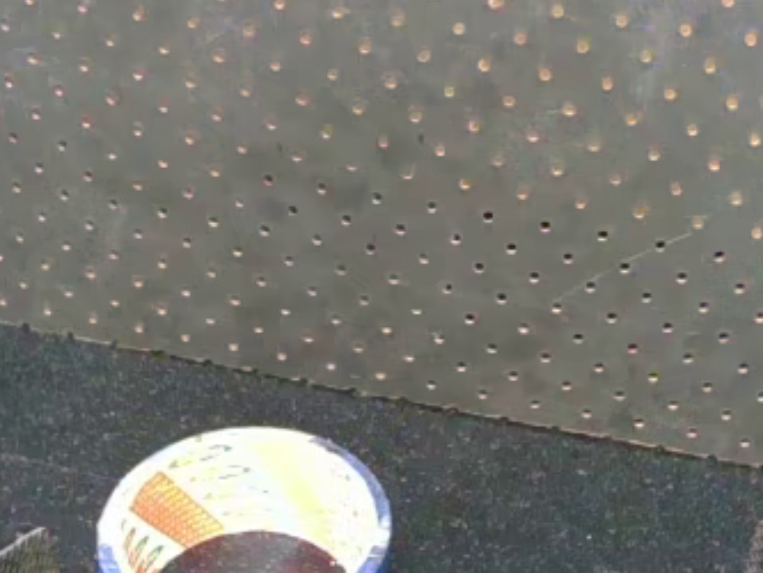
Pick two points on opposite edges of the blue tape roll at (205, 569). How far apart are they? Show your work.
Physical size ≈ 8.1 cm
Endpoints: (101, 569), (383, 569)
Size in pixels = 383 - 101 = 282 px
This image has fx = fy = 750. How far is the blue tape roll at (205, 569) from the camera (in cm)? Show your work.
Distance = focal length * physical size / size in pixels = 750 * 8.1 / 282 = 21.5 cm
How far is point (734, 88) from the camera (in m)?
0.300
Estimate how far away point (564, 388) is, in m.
0.364
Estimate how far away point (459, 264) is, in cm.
34.8
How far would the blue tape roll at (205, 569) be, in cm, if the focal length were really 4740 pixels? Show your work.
Distance = focal length * physical size / size in pixels = 4740 * 8.1 / 282 = 136.1 cm
